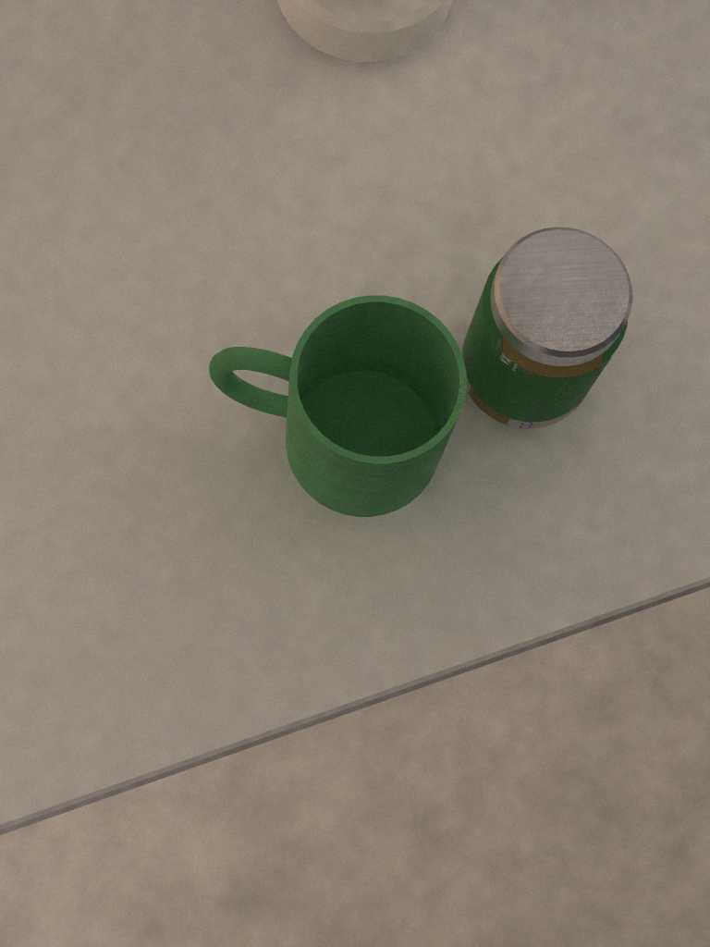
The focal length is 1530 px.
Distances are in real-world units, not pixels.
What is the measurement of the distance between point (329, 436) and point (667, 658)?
101.7cm

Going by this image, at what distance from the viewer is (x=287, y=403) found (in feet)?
2.27

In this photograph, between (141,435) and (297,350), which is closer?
(297,350)

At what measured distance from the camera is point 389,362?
27.78 inches

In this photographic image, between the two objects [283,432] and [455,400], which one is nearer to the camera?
[455,400]

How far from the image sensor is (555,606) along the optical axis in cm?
70.2

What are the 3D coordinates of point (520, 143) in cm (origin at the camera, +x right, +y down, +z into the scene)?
(8.2, -16.5, 76.3)

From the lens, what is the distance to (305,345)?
0.63 m

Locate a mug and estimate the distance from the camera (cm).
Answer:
[360, 401], 71.8 cm

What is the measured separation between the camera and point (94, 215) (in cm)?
73.9

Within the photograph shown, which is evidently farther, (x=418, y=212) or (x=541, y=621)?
(x=418, y=212)

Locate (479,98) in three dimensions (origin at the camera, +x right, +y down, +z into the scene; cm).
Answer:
(6.3, -18.9, 76.8)

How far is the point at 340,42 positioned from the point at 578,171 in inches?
5.27

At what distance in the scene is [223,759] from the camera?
1.59 metres

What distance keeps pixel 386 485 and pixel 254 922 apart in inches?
39.54

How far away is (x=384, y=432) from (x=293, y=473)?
47mm

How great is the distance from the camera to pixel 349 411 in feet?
2.35

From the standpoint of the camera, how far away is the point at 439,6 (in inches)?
29.37
